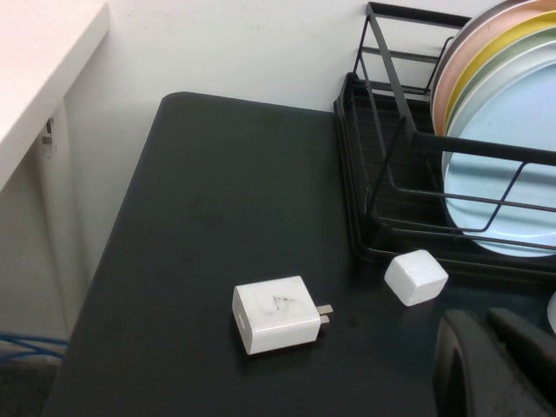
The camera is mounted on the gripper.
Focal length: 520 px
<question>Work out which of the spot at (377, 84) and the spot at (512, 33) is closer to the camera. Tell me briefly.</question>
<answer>Closer: the spot at (512, 33)</answer>
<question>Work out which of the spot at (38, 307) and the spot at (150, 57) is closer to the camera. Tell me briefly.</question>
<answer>Closer: the spot at (150, 57)</answer>
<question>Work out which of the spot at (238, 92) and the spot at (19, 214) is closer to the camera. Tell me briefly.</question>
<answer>Closer: the spot at (238, 92)</answer>
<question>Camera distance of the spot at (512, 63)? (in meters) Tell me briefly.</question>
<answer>Around 0.429 m.</answer>
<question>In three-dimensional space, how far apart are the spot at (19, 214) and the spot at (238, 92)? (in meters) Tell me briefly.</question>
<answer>Best guess: 0.424 m.</answer>
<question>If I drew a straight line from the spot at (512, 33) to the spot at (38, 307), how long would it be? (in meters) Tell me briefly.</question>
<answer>It comes to 0.932 m.</answer>
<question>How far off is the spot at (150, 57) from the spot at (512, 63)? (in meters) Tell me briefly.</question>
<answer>I get 0.463 m.</answer>
